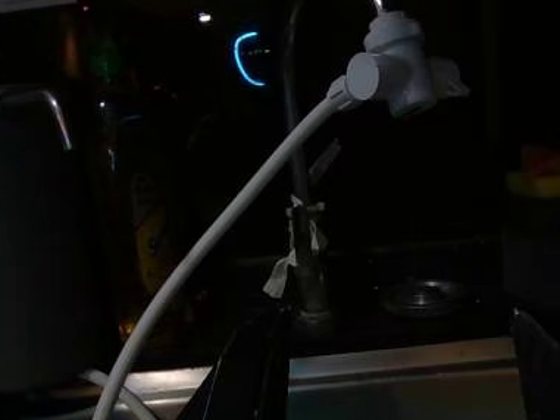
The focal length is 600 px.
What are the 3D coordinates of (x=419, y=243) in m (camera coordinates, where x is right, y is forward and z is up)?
(0.145, 0.603, -0.034)

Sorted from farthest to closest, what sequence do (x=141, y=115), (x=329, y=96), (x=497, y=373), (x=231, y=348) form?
(x=141, y=115)
(x=497, y=373)
(x=329, y=96)
(x=231, y=348)

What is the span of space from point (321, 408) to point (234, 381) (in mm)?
435

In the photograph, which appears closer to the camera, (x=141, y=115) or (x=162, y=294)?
(x=162, y=294)

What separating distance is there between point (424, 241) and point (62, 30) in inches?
16.11

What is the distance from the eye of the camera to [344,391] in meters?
0.488

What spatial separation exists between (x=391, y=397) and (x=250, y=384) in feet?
1.418

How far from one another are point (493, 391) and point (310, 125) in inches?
10.45

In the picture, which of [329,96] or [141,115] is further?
[141,115]

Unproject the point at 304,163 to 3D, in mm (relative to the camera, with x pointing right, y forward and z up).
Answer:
(23, 542, 42)

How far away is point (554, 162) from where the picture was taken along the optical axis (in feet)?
1.612

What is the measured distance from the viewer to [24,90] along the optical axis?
1.511ft

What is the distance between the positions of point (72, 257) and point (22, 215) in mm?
55

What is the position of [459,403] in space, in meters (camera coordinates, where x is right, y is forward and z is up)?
(0.149, 0.473, -0.161)

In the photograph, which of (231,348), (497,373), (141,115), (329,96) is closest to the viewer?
(231,348)

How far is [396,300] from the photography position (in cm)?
56.9

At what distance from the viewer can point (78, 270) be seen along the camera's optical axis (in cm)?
52.4

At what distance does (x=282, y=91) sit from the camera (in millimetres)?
524

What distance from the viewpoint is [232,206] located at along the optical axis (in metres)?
0.436

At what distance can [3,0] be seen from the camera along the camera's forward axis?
590 mm

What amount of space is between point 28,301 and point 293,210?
224 mm

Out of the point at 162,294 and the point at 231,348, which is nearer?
the point at 231,348

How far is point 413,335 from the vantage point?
51.5 cm
